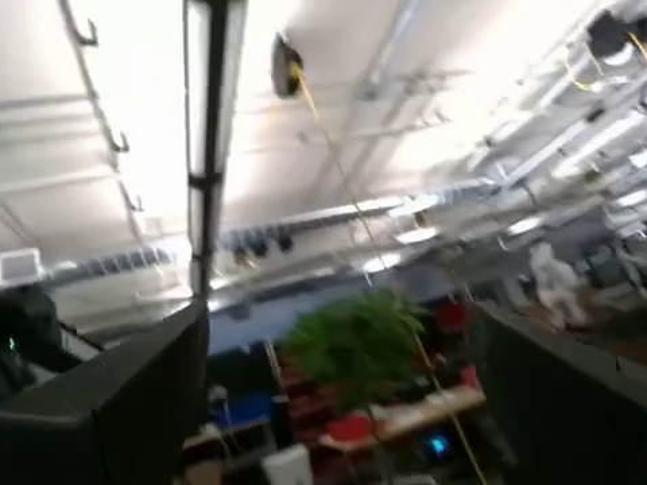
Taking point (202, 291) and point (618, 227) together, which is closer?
point (202, 291)

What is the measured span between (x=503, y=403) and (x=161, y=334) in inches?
2.78

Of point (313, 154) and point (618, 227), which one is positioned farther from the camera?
point (618, 227)

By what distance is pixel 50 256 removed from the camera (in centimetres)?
357.7

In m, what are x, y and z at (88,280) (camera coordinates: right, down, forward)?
(-2.114, 0.344, 3.755)

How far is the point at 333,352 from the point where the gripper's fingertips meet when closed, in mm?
559

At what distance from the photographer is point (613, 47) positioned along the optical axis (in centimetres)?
341.7

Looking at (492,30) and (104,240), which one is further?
(104,240)

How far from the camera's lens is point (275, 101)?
9.656ft

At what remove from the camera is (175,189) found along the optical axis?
3457 mm

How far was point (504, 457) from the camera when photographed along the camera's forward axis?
11.078 feet

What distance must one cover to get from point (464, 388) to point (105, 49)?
2.908 metres

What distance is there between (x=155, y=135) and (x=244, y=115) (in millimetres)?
611

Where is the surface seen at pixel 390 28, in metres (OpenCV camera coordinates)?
(0.400, -1.302, 2.682)

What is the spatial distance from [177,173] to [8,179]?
1107 mm

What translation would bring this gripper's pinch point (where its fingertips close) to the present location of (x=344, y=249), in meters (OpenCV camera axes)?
(0.238, 0.072, 5.258)

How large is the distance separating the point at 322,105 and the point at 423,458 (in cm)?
278.4

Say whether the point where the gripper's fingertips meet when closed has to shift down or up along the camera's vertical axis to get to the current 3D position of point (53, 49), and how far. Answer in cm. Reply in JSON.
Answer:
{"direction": "up", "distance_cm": 96.1}

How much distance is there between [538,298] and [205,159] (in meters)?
2.619

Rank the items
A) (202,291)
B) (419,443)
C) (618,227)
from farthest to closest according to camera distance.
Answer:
(618,227) → (202,291) → (419,443)

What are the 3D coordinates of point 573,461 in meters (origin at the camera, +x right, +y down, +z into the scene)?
(0.040, 0.036, 0.073)

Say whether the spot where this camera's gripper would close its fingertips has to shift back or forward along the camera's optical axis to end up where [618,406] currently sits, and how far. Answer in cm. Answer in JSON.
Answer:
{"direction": "back", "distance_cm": 4.6}

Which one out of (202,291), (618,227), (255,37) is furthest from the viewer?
(618,227)

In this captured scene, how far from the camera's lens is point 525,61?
3489mm

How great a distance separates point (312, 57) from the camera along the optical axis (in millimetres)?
2687

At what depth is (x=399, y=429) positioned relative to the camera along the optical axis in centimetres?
244.9

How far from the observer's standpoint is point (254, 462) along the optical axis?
3.770m
